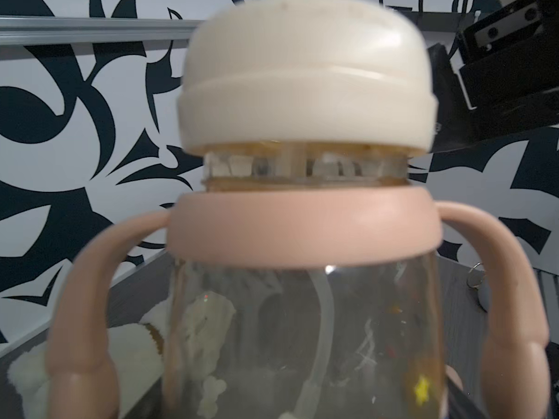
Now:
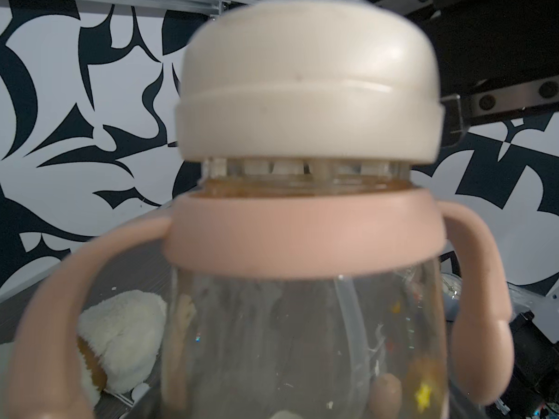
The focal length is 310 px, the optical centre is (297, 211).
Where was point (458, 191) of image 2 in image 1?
[513, 185]
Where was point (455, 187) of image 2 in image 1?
[509, 181]
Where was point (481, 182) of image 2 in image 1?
[540, 173]
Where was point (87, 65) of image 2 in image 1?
[152, 94]
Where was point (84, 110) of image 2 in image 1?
[151, 134]
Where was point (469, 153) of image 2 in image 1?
[523, 144]
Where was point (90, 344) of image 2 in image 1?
[161, 332]
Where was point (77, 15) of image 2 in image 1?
[144, 53]
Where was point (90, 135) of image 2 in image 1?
[156, 155]
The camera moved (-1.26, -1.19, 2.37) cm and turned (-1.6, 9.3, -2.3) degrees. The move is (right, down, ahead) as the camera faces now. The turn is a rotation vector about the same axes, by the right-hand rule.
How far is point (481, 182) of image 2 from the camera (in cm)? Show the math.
Match in image 1: (540, 173)
Lens distortion: small
Corrected for the turn = (540, 173) rotated by (1.6, -9.3, 2.3) degrees = (469, 176)
Disparity in x = 469 − 481 = -12 px
Pixels from centre = 469 − 297 = 172 px
Depth = (focal length × move right − pixels from centre × move ahead) ÷ disparity = (310 × (-1.26) − 172 × 2.37) ÷ (-12) = (-390.6 − 407.64) ÷ (-12) = -798.24 ÷ (-12) = 66.5 cm
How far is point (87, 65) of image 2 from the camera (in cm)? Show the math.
Match in image 1: (152, 94)
Lens distortion: small, but non-square pixels can throw off triangulation
Depth by eye ≈ 51.6 cm
